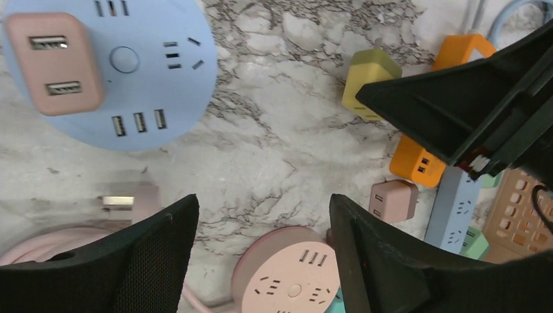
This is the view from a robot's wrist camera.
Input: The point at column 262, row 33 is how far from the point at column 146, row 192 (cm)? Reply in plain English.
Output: As the crow flies, the point at column 146, row 192 to the point at column 262, row 33 is 14.4 cm.
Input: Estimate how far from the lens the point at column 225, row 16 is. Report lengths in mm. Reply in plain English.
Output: From where the picture was taken, the point at column 225, row 16 is about 216 mm away.
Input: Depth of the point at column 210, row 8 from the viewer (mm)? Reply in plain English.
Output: Seen from the camera, the point at column 210, row 8 lies at a depth of 210 mm.
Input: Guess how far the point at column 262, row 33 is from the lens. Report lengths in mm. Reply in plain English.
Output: The depth of the point at column 262, row 33 is 230 mm.
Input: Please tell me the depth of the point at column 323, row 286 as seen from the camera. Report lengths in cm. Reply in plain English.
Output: Measured from the camera, the point at column 323, row 286 is 29.6 cm away.
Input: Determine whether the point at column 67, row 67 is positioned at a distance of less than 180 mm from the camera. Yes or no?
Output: yes
